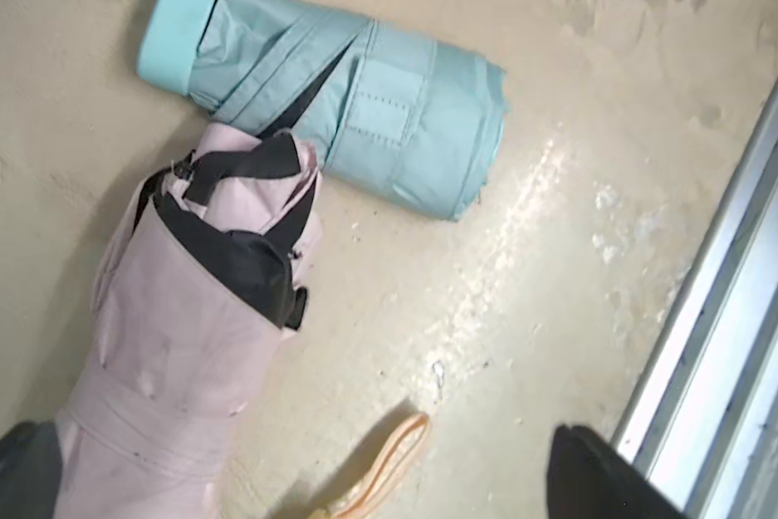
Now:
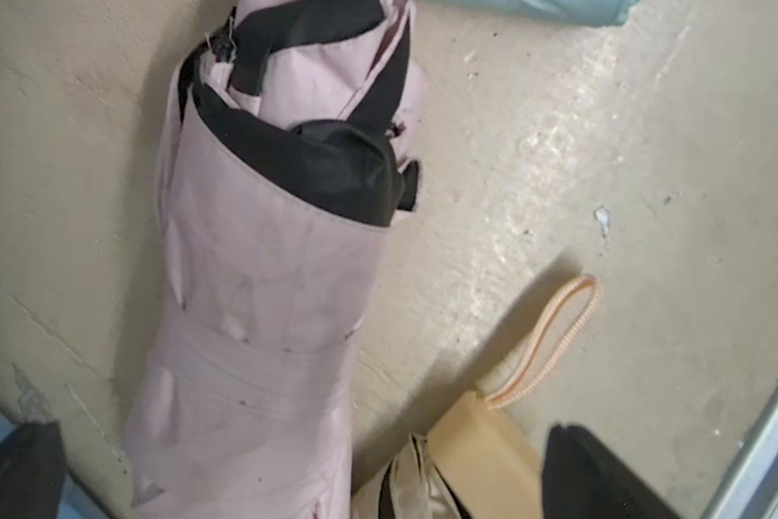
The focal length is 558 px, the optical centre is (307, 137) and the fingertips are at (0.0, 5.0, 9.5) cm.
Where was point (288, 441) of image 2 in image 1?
[166, 497]
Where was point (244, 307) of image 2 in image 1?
[159, 366]
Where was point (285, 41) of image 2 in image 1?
[231, 172]
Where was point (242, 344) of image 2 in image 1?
[149, 399]
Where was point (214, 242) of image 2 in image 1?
[147, 309]
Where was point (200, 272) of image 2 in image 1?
[128, 335]
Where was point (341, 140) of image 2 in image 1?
[258, 247]
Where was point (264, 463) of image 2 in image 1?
[141, 517]
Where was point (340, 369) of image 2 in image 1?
[222, 443]
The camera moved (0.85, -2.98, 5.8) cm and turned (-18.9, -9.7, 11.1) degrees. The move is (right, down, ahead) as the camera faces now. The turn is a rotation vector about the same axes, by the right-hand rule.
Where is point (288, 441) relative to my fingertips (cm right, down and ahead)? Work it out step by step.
In image 1: (166, 497)
Lens distortion: small
Without the rotation = (166, 497) rotated by (18.9, 9.7, -11.1) degrees = (320, 280)
Shift in y = 280 - 441 = -161 px
Pixels from centre = 280 - 137 = 143 px
Depth = (focal length * move down - pixels from centre * move ahead) / shift = (558 * (-2.98) - 143 * 5.8) / (-161) = (-1662.84 - 829.4) / (-161) = -2492.24 / (-161) = 15.5 cm
Right of the camera ≈ -0.5 cm
Down from the camera ≈ 7.9 cm
From the fingertips = (right, down, depth) - fingertips = (-0.5, 7.9, 15.5) - (0.0, 5.0, 9.5) = (-0.5, 2.9, 6.0) cm
If I closed now, would that point be between the fingertips? no
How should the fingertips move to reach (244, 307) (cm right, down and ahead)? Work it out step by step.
In image 1: (159, 366)
Lens distortion: small
Without the rotation = (159, 366) rotated by (18.9, 9.7, -11.1) degrees = (289, 181)
Shift in y = 181 - 307 = -126 px
Pixels from centre = 181 - 137 = 44 px
Depth = (focal length * move down - pixels from centre * move ahead) / shift = (558 * (-2.98) - 44 * 5.8) / (-126) = (-1662.84 - 255.2) / (-126) = -1918.04 / (-126) = 15.2 cm
Right of the camera ≈ -1.7 cm
Down from the camera ≈ 4.3 cm
From the fingertips = (right, down, depth) - fingertips = (-1.7, 4.3, 15.2) - (0.0, 5.0, 9.5) = (-1.7, -0.7, 5.7) cm
If I closed now, would that point be between the fingertips? no
